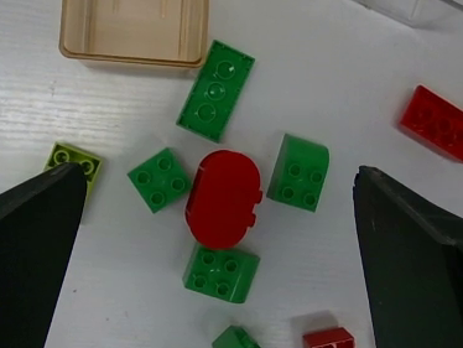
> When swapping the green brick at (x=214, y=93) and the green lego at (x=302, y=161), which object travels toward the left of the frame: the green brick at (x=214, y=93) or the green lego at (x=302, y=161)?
The green lego.
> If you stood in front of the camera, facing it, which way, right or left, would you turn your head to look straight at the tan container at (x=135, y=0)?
Right.
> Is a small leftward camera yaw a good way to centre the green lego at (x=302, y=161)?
No.
